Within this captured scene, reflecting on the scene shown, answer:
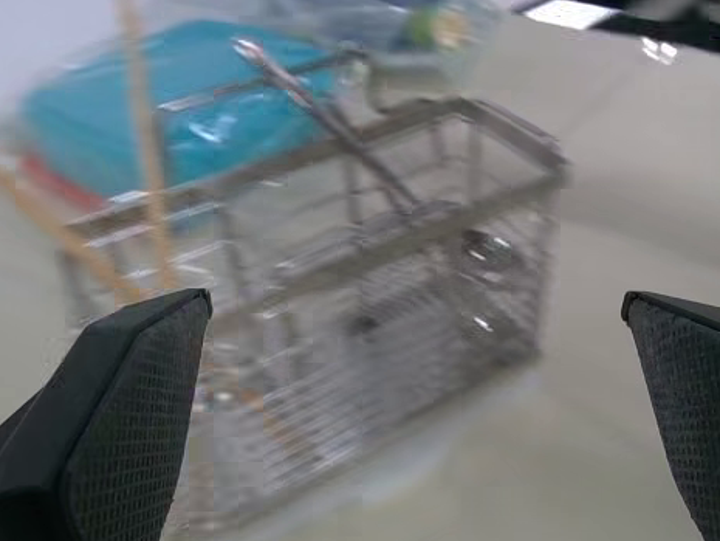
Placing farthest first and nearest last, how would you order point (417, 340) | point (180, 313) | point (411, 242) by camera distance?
point (417, 340) → point (411, 242) → point (180, 313)

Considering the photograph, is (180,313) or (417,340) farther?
(417,340)

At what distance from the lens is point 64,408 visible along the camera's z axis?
2.50 inches

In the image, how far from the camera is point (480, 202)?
0.231 m

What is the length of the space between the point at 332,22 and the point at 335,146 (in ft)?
1.170

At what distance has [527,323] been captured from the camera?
34.0 cm

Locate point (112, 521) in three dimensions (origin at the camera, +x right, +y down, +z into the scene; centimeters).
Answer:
(-2.6, 2.7, 6.5)

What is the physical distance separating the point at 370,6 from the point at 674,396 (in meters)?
0.570

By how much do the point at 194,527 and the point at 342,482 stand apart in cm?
7.3

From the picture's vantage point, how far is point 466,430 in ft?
1.039

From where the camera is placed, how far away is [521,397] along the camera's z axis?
32.6 centimetres

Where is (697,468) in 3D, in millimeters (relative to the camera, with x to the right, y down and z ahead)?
(45, 27, 81)

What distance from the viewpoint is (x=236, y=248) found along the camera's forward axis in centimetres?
31.0

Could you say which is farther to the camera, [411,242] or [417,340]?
[417,340]

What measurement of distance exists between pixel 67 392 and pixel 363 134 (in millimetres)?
224

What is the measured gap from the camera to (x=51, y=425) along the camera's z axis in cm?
6.2

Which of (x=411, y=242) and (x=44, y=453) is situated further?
(x=411, y=242)

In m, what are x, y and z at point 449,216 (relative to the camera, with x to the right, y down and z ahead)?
(0.033, -0.020, 0.223)

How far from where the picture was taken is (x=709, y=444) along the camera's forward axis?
77 millimetres

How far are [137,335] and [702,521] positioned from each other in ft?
0.252

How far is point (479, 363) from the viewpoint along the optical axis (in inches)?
12.92

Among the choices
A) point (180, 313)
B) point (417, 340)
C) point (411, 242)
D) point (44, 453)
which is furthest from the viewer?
point (417, 340)
